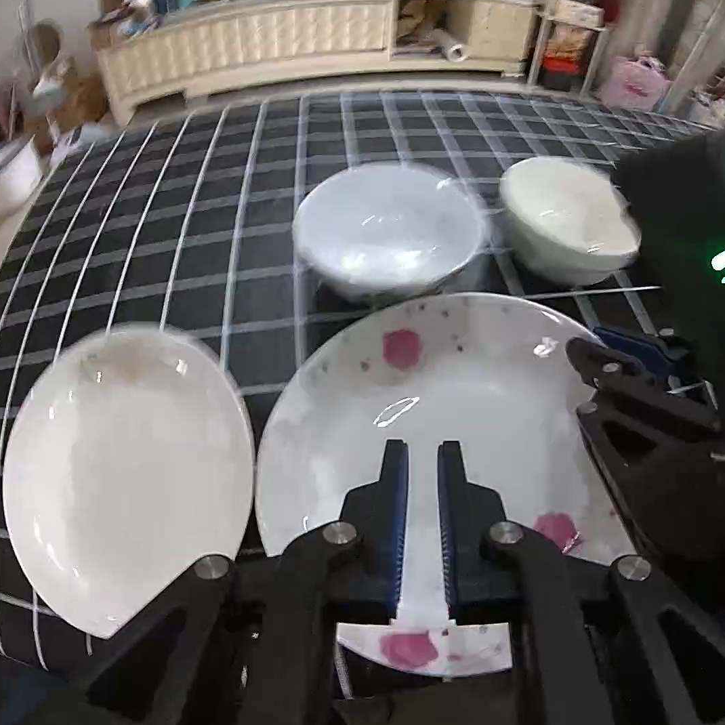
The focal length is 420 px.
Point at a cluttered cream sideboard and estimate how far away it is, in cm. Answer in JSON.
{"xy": [337, 29], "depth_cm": 113.9}
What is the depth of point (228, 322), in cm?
24.0
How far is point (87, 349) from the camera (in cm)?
17.5
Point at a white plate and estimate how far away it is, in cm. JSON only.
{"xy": [480, 372], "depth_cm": 21.9}
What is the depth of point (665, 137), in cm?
47.7
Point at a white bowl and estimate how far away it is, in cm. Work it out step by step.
Pixel: (381, 228)
Edges: (293, 235), (485, 223)
Apparent size = √((485 - 293)² + (235 - 223)²) = 192 px
Actual size ≈ 11.2 cm
Distance = focal length · actual size / apparent size = 420 · 11.2 / 192 = 24.5 cm
